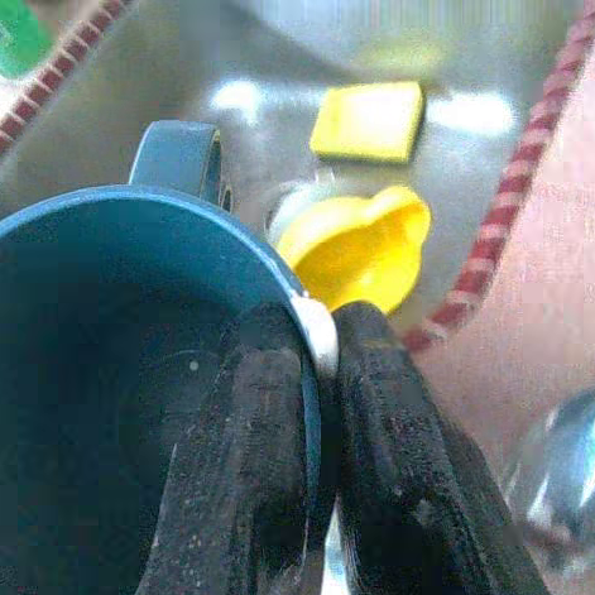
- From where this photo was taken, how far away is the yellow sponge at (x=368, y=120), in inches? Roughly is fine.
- 18 inches
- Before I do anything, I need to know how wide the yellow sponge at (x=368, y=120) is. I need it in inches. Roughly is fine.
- 4 inches
